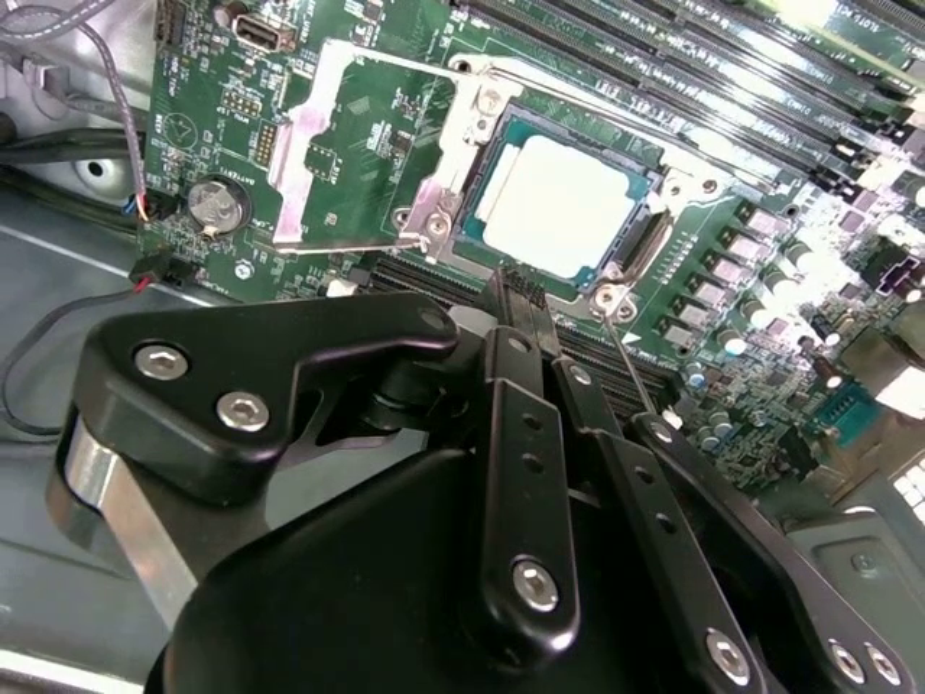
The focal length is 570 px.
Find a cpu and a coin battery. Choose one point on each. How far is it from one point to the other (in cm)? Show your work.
Cpu: at (557, 203), depth ~ 19.7 cm
Coin battery: at (218, 203), depth ~ 20.9 cm
Difference across the image ~ 12.2 cm
Depth difference = 20.9 - 19.7 = 1.2 cm
Total distance = sqrt(difference across the image**2 + depth difference**2) = sqrt(12.2**2 + 1.2**2) = 12.3 cm
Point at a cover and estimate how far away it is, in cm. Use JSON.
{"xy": [297, 180], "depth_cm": 15.6}
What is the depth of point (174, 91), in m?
0.195
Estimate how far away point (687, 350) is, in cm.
23.6
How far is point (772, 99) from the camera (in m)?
0.181
